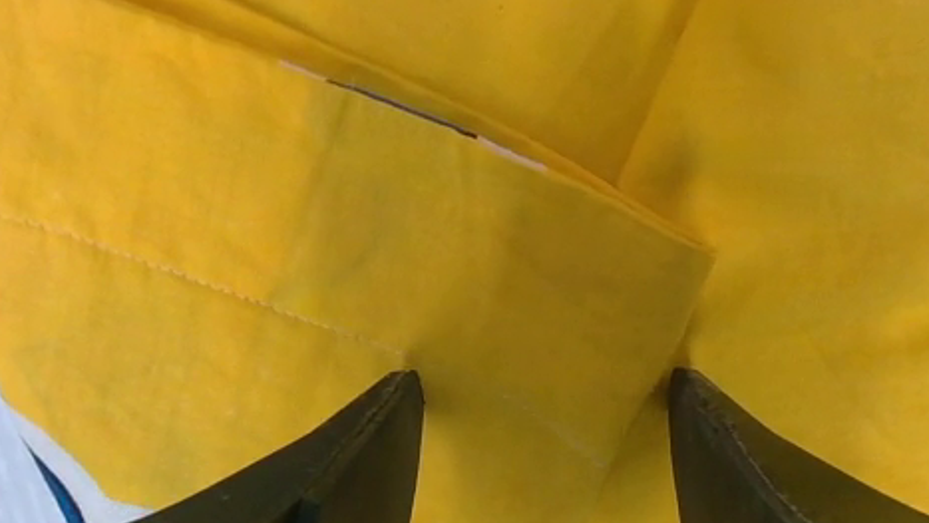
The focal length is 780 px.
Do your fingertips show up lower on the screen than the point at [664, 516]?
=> No.
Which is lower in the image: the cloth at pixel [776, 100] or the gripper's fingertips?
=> The gripper's fingertips are lower in the image.
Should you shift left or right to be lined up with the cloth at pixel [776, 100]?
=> Pretty sure it's right.
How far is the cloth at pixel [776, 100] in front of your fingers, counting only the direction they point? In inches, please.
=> 0.9 inches from the fingertips.
